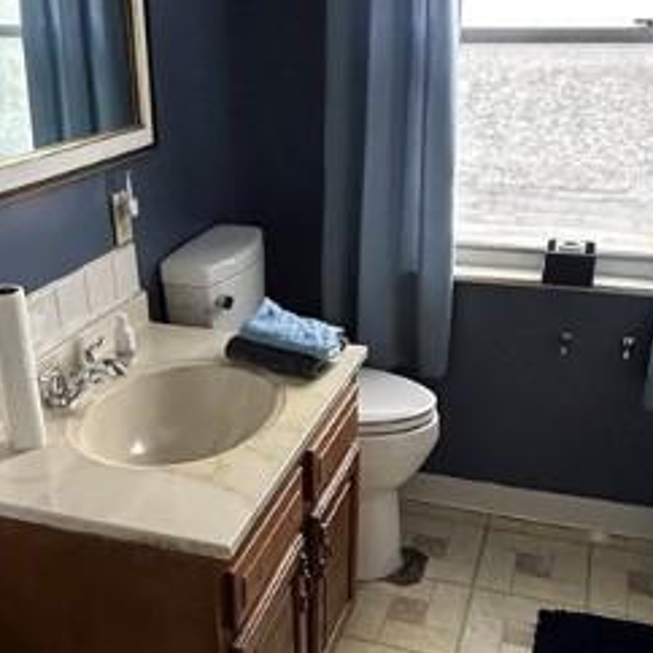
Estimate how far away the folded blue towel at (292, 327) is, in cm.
177.3
